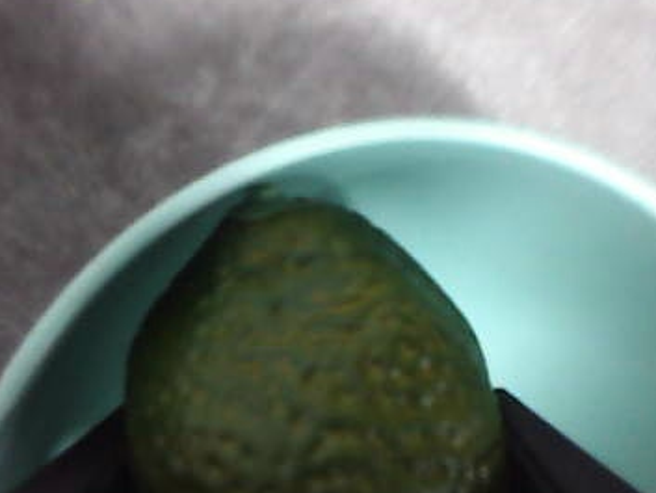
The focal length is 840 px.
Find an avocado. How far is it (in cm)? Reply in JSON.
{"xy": [314, 425], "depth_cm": 8.4}
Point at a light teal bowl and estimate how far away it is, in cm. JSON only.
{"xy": [616, 315], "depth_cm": 14.6}
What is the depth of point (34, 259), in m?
0.15
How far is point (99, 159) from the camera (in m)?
0.16
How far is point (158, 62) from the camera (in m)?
0.16
